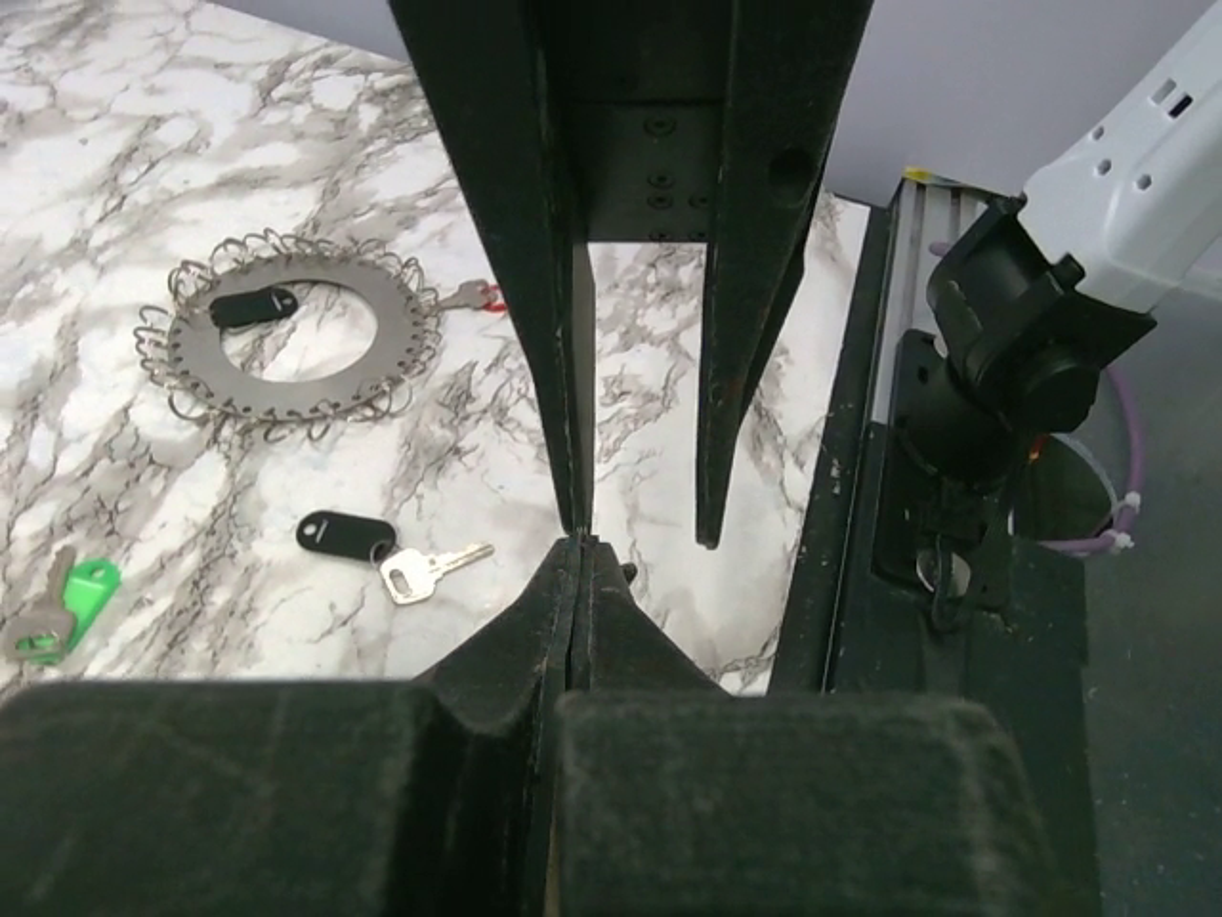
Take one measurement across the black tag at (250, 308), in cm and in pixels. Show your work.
Physical span ≈ 4.8 cm
Opposite edges: (211, 316), (297, 299)
Apparent span = √((297 - 211)² + (316 - 299)²) = 88 px
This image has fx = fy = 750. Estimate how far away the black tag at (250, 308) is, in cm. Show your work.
Depth = focal length · physical span / apparent span = 750 · 4.8 / 88 = 40.9 cm
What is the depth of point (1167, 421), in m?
0.492
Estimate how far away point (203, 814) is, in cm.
3.0
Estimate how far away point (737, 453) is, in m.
0.427
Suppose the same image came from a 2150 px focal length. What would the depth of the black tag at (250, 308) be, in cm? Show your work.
Depth = focal length · physical span / apparent span = 2150 · 4.8 / 88 = 117.3 cm
